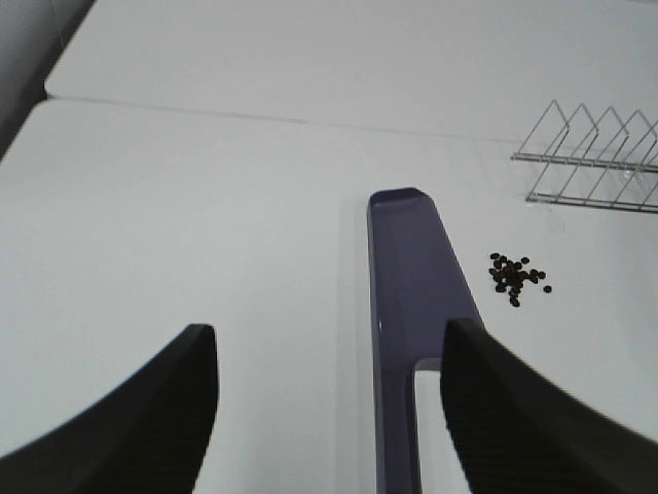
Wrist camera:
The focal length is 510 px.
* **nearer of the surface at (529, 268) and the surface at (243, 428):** the surface at (243, 428)
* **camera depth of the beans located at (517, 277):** 52 cm
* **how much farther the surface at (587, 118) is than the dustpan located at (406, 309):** 26 cm
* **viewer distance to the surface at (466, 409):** 10 cm
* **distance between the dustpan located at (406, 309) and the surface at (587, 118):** 46 cm
